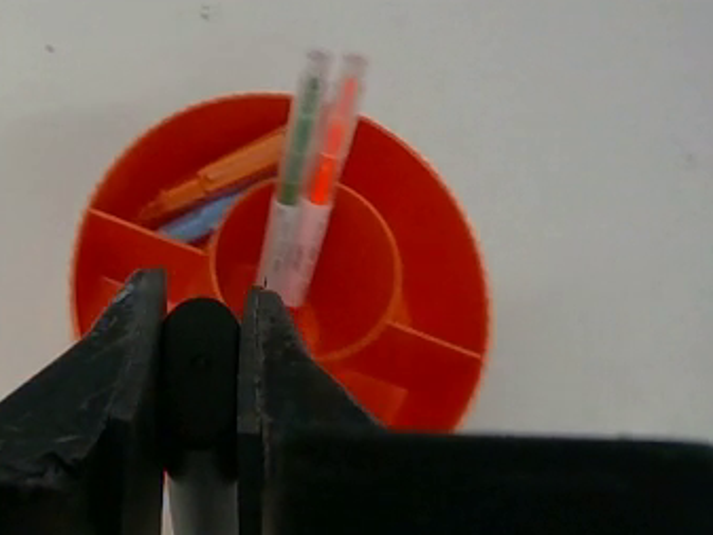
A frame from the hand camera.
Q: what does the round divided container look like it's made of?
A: it looks like it's made of plastic.
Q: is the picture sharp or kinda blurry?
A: kinda blurry
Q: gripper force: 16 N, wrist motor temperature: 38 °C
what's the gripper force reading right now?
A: the gripper force is reading 16 N.
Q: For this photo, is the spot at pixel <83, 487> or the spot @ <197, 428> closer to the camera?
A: the spot at pixel <83, 487>
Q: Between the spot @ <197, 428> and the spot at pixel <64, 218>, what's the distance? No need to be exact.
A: 28 cm
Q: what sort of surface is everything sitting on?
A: it's a plain, pale whitish-grey surface with a few small specks.
